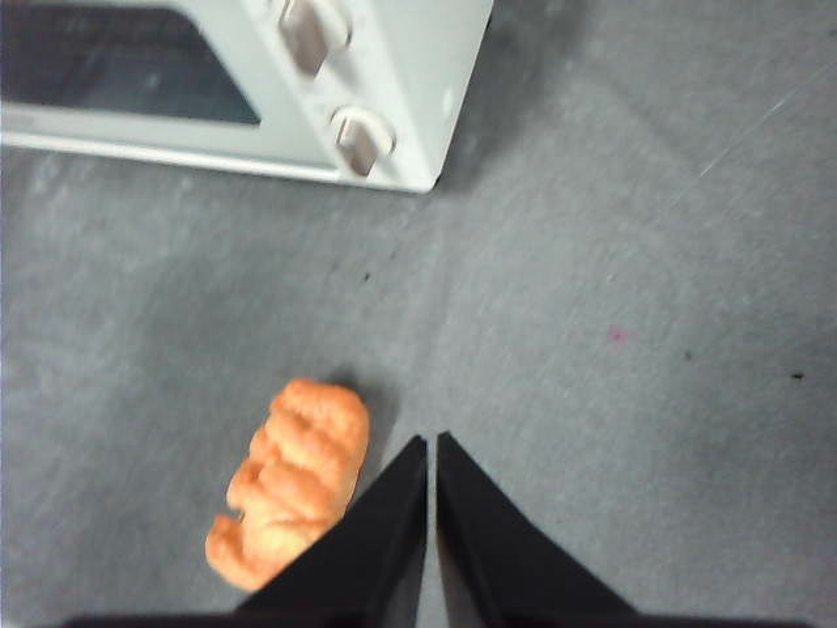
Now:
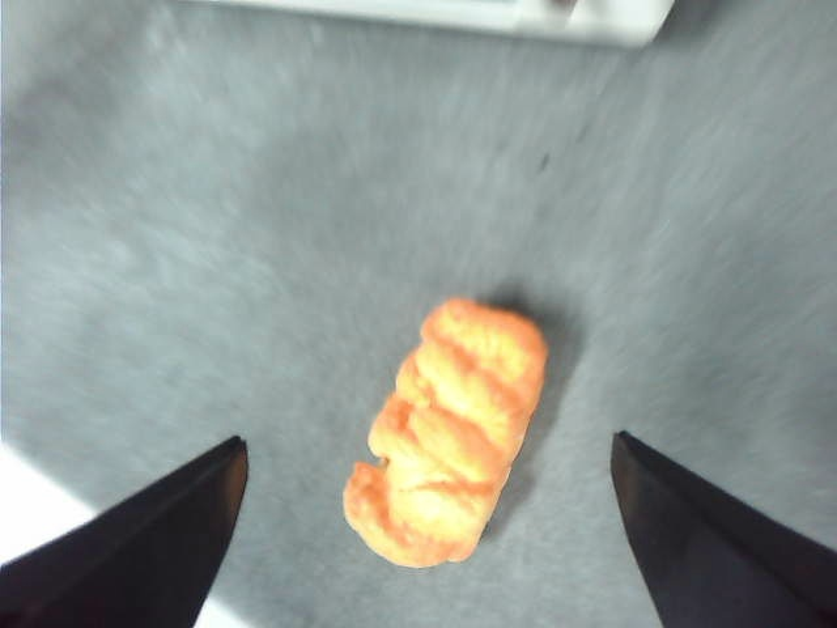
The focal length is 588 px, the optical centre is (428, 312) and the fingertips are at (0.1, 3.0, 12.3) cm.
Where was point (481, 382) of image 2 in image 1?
[314, 437]
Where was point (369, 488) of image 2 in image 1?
[227, 534]
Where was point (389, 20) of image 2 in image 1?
[245, 172]
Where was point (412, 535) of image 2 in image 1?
[261, 564]
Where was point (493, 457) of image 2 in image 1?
[325, 496]
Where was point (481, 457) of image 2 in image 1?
[316, 496]
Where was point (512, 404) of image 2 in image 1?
[338, 453]
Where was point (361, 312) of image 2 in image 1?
[223, 399]
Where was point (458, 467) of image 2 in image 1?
[297, 506]
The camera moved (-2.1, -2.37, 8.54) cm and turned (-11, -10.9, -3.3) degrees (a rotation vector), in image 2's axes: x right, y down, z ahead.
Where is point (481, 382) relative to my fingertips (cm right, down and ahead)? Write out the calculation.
Match in image 1: (314, 437)
Lens distortion: small
Without the rotation = (314, 437) rotated by (11, 10.9, 3.3) degrees = (425, 317)
Shift in y = 317 - 382 = -65 px
Pixels from centre = 317 - 312 = 5 px
Depth = (focal length * move down - pixels from centre * move ahead) / shift = (588 * (-2.37) - 5 * 8.54) / (-65) = (-1393.56 - 42.7) / (-65) = -1436.26 / (-65) = 22.1 cm
Right of the camera = (x - centre x) * depth / focal length = (481 - 428) * 22.1 / 588 = 2.0 cm
Down from the camera = (y - centre y) * depth / focal length = (382 - 312) * 22.1 / 588 = 2.6 cm
From the fingertips = (right, down, depth) - fingertips = (2.0, 2.6, 22.1) - (0.1, 3.0, 12.3) = (1.9, -0.4, 9.8) cm
Is that point where the fingertips would close? no
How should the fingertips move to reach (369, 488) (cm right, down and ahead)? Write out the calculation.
Match in image 1: (227, 534)
Lens distortion: small
Without the rotation = (227, 534) rotated by (11, 10.9, 3.3) degrees = (344, 398)
Shift in y = 398 - 488 = -90 px
Pixels from centre = 398 - 312 = 86 px
Depth = (focal length * move down - pixels from centre * move ahead) / shift = (588 * (-2.37) - 86 * 8.54) / (-90) = (-1393.56 - 734.44) / (-90) = -2128 / (-90) = 23.6 cm
Right of the camera = (x - centre x) * depth / focal length = (369 - 428) * 23.6 / 588 = -2.4 cm
Down from the camera = (y - centre y) * depth / focal length = (488 - 312) * 23.6 / 588 = 7.1 cm
From the fingertips = (right, down, depth) - fingertips = (-2.4, 7.1, 23.6) - (0.1, 3.0, 12.3) = (-2.5, 4.1, 11.3) cm
Is that point where the fingertips would close? no
